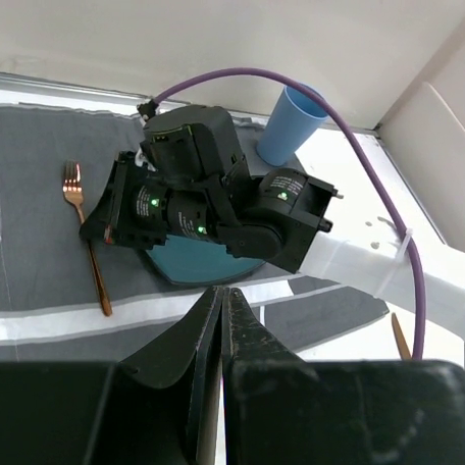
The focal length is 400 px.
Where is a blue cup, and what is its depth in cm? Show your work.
Pixel: (297, 116)
Edge pixels: (270, 118), (304, 141)
Apparent size = √((304 - 270)² + (141 - 118)²) = 41 px
Real size ≈ 6.8 cm
Distance = focal length · real size / apparent size = 400 · 6.8 / 41 = 66.3 cm
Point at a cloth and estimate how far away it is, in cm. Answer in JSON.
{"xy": [47, 316], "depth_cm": 40.8}
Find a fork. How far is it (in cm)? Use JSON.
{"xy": [72, 189], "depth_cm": 49.9}
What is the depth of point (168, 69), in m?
0.67
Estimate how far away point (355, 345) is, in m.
0.58
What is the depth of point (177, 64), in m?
0.66
